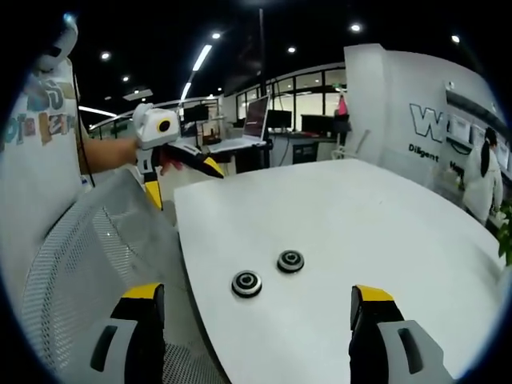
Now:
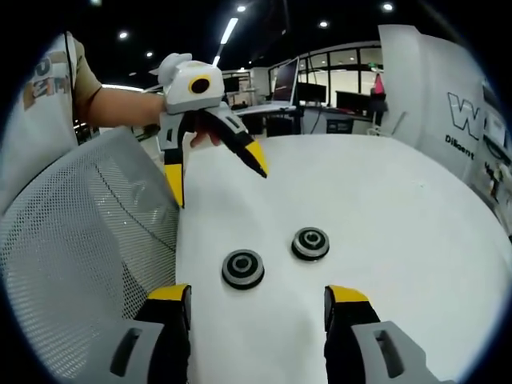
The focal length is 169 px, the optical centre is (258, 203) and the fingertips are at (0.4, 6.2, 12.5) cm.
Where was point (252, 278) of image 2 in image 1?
[255, 289]
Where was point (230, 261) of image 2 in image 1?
[238, 278]
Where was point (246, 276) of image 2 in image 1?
[251, 288]
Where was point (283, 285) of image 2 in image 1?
[276, 291]
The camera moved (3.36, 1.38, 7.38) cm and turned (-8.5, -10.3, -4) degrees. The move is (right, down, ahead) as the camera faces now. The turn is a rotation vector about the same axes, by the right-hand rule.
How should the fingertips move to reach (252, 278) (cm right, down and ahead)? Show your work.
Match in image 1: (255, 289)
Lens distortion: small
Corrected for the turn = (255, 289) rotated by (8.5, 10.3, 4) degrees = (280, 261)
Shift in x = 280 − 252 = 28 px
Pixels from centre = 280 − 258 = 22 px
Depth = (focal length × move right − pixels from centre × move ahead) ÷ shift = (169 × 3.36 − 22 × 7.38) ÷ 28 = (567.84 − 162.36) ÷ 28 = 405.48 ÷ 28 = 14.5 cm
Right of the camera ≈ -0.5 cm
Down from the camera ≈ 7.0 cm
From the fingertips = (right, down, depth) − fingertips = (-0.5, 7.0, 14.5) − (0.4, 6.2, 12.5) = (-0.9, 0.8, 2.0) cm
Would closing now pinch that exact spot? no
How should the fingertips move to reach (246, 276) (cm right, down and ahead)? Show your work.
Match in image 1: (251, 288)
Lens distortion: small
Corrected for the turn = (251, 288) rotated by (8.5, 10.3, 4) degrees = (276, 259)
Shift in x = 276 − 246 = 30 px
Pixels from centre = 276 − 258 = 18 px
Depth = (focal length × move right − pixels from centre × move ahead) ÷ shift = (169 × 3.36 − 18 × 7.38) ÷ 30 = (567.84 − 132.84) ÷ 30 = 435 ÷ 30 = 14.5 cm
Right of the camera ≈ -1.0 cm
Down from the camera ≈ 6.7 cm
From the fingertips = (right, down, depth) − fingertips = (-1.0, 6.7, 14.5) − (0.4, 6.2, 12.5) = (-1.4, 0.5, 2.0) cm
Would closing now pinch that exact spot? no
